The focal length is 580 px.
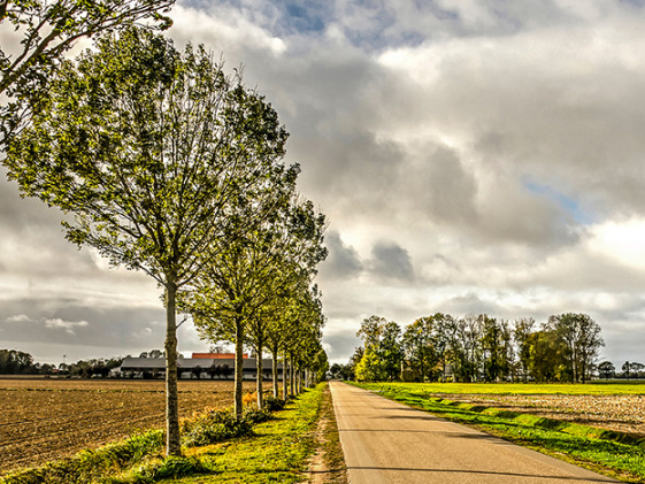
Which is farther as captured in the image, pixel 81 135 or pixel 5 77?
pixel 81 135

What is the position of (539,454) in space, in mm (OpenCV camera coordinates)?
(7127, 6978, 18517)

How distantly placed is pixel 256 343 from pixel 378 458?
19.4 meters

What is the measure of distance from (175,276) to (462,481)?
1044cm

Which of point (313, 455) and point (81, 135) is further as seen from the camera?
point (313, 455)

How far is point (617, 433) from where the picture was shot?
2437 centimetres

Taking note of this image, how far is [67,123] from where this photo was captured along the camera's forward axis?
15956mm

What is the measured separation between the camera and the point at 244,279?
96.3 ft

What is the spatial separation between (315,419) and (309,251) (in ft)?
33.0

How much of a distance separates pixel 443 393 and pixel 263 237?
2131 inches

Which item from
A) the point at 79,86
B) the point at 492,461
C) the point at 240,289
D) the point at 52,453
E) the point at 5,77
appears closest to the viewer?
the point at 5,77

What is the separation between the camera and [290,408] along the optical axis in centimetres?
4397

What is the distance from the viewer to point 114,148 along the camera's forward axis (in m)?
17.1

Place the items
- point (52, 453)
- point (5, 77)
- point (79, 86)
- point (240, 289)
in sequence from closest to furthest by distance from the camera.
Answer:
point (5, 77)
point (79, 86)
point (52, 453)
point (240, 289)

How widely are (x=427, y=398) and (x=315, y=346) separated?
19.8m

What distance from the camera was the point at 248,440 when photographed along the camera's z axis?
77.2ft

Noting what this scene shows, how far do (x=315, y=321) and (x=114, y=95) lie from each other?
44.3 m

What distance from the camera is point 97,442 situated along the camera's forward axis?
28.0m

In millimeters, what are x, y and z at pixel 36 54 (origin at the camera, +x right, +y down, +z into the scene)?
(-3854, -2521, 8138)

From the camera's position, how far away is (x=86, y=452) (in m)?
21.5

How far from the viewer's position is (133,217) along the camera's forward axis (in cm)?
1792

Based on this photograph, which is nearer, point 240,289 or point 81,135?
point 81,135

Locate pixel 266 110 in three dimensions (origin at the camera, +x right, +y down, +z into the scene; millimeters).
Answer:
(-1939, -4548, 20549)
